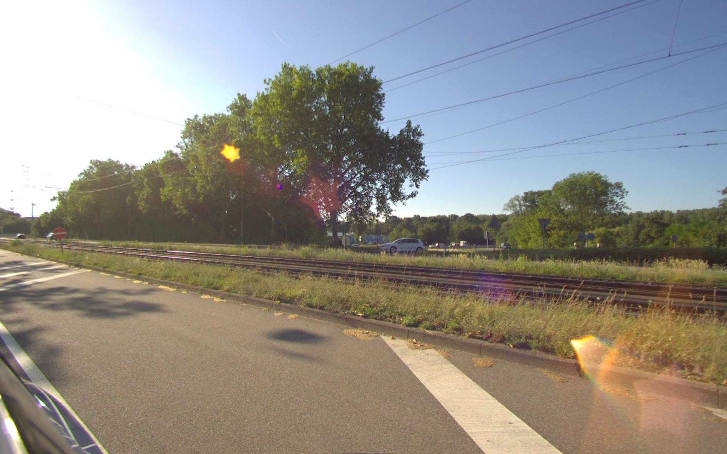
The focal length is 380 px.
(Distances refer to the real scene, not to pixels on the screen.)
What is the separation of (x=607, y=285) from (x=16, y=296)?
14.9m

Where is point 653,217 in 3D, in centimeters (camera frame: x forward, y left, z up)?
(5844, -4580, 122)

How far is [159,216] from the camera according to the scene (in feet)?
210

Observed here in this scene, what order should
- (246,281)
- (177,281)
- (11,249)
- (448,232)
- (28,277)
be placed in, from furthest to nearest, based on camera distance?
(448,232) → (11,249) → (28,277) → (177,281) → (246,281)

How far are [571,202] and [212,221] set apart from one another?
6937 centimetres

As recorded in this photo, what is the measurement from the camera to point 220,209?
55.7 metres

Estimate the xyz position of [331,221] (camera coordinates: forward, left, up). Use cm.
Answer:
(4629, 322, 46)

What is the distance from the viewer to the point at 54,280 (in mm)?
12463

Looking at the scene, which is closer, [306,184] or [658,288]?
[658,288]

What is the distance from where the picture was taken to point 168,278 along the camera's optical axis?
35.2ft

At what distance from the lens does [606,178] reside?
76705 millimetres

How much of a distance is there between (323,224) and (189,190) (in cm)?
2294

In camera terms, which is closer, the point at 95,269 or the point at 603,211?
the point at 95,269

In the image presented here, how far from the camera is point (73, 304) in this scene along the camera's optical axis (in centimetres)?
800

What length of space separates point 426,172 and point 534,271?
80.4ft

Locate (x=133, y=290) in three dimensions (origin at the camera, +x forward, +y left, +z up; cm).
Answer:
(997, 593, -167)

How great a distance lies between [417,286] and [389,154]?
27667 millimetres

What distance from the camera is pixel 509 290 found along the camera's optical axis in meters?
8.67

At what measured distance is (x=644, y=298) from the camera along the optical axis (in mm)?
7579

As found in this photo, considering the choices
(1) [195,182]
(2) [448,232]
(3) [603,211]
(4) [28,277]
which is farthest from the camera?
(3) [603,211]

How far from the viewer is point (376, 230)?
39705mm

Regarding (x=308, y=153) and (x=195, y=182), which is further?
(x=195, y=182)

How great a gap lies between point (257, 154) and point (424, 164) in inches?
788
